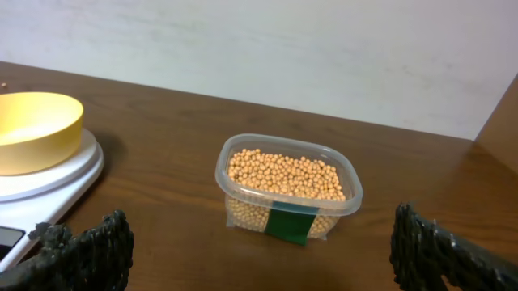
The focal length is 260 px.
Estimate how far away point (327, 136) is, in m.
0.535
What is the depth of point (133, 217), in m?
0.292
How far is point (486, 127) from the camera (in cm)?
63.6
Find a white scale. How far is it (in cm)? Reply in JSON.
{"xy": [40, 194], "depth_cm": 26.9}
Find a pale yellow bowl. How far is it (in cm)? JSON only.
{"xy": [40, 115], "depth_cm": 31.7}
